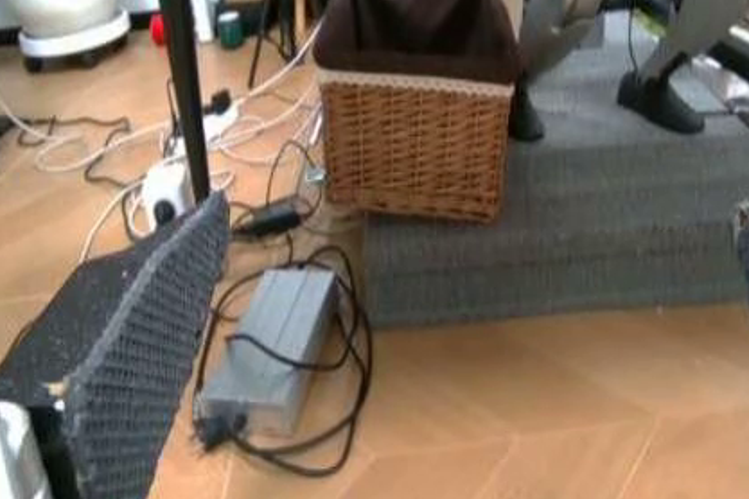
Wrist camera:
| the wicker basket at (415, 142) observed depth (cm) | 94 |
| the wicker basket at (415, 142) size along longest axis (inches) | 11 |
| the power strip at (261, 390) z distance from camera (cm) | 85 |
